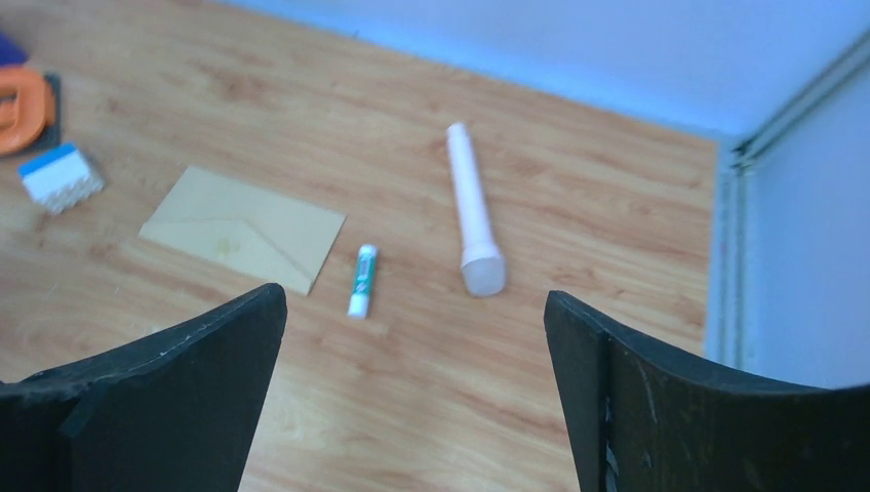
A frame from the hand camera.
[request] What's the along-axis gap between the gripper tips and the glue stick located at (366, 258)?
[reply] about 22.4 cm
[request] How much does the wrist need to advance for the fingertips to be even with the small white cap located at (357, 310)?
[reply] about 16.6 cm
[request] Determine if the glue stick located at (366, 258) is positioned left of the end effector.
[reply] yes
